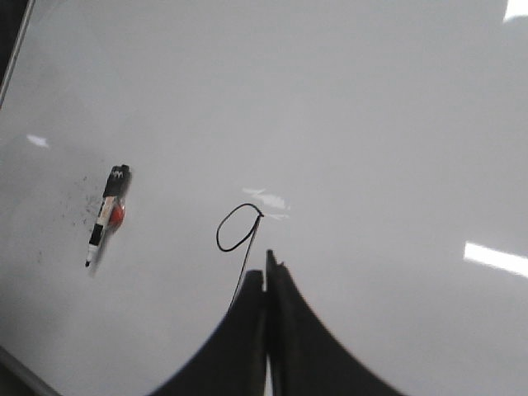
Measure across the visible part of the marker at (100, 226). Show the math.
Physical size: about 14.8 cm
Opposite edges: (86, 265), (123, 165)
Apparent size = sqrt((123 - 86)^2 + (265 - 165)^2) = 107 px
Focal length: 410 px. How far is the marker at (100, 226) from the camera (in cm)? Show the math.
Depth = focal length * physical size / apparent size = 410 * 14.8 / 107 = 56.7 cm
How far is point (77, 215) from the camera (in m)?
0.607
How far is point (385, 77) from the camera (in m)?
0.421
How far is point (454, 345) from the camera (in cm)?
33.9
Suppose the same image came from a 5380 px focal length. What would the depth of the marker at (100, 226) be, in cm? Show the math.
Depth = focal length * physical size / apparent size = 5380 * 14.8 / 107 = 744.1 cm
